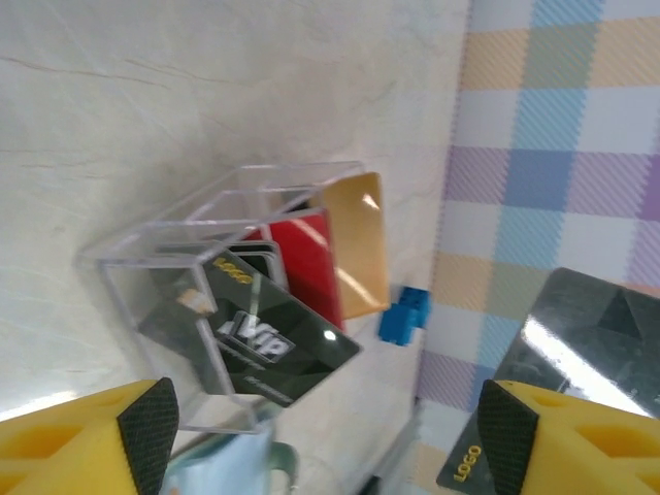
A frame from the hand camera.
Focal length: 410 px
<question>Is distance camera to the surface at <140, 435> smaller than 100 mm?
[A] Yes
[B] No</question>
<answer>A</answer>
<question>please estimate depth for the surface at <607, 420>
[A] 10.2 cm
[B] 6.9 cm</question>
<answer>B</answer>
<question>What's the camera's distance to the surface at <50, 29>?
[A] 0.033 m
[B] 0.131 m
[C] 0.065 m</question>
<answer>B</answer>
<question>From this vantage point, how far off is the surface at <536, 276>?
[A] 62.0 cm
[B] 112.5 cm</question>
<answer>A</answer>
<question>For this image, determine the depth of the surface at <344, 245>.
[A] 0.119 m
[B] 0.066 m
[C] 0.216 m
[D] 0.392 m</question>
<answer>C</answer>
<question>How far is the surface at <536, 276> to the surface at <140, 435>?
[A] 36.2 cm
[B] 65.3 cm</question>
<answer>B</answer>
